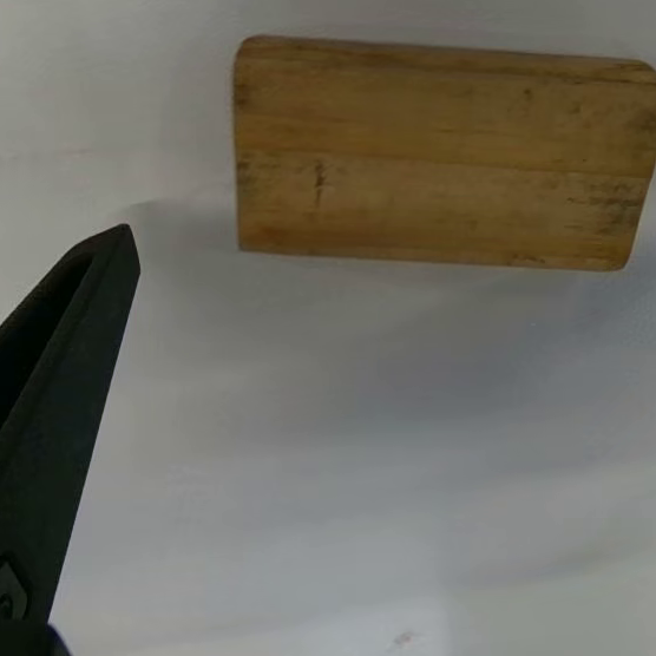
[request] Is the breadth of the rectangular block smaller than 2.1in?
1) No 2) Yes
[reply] 2)
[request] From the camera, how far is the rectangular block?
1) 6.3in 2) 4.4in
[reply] 2)
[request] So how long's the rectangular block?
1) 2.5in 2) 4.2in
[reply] 1)
